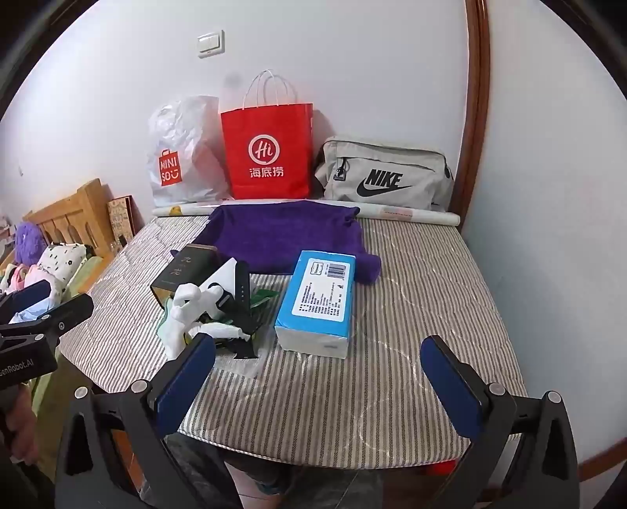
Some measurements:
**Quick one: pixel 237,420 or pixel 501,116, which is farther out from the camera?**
Pixel 501,116.

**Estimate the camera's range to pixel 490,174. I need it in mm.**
536mm.

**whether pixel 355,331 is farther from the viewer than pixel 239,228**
No.

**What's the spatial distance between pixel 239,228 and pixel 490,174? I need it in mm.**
713mm.

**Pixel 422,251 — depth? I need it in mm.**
498mm.

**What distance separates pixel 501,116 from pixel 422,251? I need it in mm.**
474mm.

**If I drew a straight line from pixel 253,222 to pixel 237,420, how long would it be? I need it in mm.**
445mm.

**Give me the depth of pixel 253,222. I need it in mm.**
567mm.

